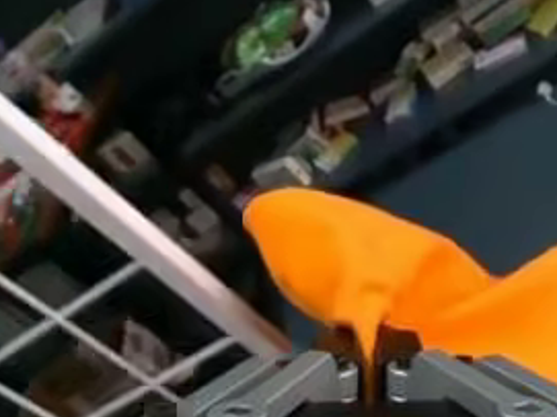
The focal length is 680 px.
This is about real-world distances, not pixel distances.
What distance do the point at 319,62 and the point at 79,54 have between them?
0.60 meters

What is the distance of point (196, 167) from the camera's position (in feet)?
5.90

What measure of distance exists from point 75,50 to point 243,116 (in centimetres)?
45.7

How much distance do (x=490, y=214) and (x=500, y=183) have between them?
0.317 ft

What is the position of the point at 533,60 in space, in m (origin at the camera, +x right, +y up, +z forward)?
(0.671, 0.388, 1.710)

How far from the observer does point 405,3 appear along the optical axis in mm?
1579

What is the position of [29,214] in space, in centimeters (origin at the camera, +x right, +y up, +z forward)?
(-47.8, -1.0, 134.9)

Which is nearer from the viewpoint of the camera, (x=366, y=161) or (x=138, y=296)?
(x=366, y=161)

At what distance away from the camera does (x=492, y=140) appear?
185.7 cm

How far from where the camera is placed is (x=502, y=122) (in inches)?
74.05

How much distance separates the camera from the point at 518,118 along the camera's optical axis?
1840 mm

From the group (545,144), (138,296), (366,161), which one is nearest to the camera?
(545,144)

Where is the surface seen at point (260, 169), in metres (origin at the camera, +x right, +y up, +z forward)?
(-0.052, 0.121, 2.090)

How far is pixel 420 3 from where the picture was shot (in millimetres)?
1827

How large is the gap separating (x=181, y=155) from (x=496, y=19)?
91.9 cm

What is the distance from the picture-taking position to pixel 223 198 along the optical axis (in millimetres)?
1889

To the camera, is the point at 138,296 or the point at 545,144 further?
the point at 138,296

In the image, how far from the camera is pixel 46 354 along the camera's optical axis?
2.16 meters

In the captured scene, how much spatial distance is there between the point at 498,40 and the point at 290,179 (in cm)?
72.8

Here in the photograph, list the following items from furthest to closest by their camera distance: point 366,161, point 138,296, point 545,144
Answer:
point 138,296
point 366,161
point 545,144

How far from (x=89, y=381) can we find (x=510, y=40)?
1.58 m

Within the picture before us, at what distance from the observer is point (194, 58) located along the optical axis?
1.96 m
